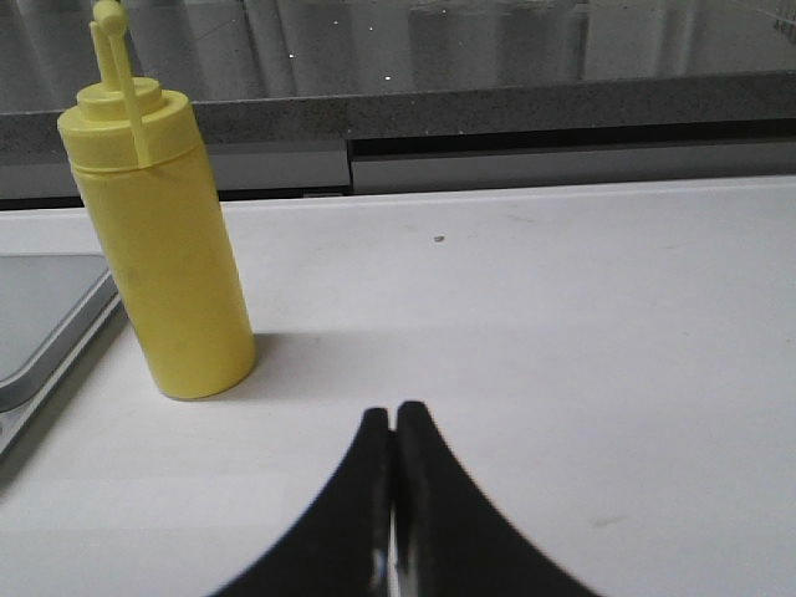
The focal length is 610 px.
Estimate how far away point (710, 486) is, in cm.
28.4
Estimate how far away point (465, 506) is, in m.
0.079
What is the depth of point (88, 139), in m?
0.272
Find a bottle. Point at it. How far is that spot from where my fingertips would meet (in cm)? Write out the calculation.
Where the fingertips would meet: at (409, 452), depth ~ 11.7 cm
Bottle: at (137, 152), depth ~ 27.5 cm
Ahead = object depth - fingertip depth = 27.5 - 11.7 = 15.8 cm
Right of the fingertips ~ -11.7 cm
Down from the fingertips ~ -9.1 cm
Total distance = sqrt(ahead**2 + right**2 + down**2) = sqrt(15.8**2 + (-11.7)**2 + (-9.1)**2) = 21.7 cm
